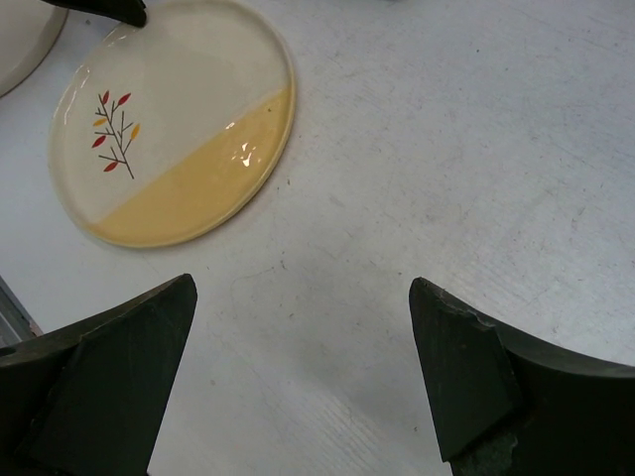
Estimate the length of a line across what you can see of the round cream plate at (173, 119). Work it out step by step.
True size ≈ 21.5 cm
Opposite edges: (74, 221), (269, 27)
Apparent size = sqrt((269 - 74)^2 + (221 - 27)^2) = 275 px
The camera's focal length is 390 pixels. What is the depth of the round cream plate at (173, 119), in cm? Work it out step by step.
Depth = focal length * true size / apparent size = 390 * 21.5 / 275 = 30.5 cm
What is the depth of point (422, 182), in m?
0.244
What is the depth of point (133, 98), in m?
0.320
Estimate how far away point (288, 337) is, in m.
0.241
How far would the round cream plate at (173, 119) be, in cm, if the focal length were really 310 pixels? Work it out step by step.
Depth = focal length * true size / apparent size = 310 * 21.5 / 275 = 24.2 cm
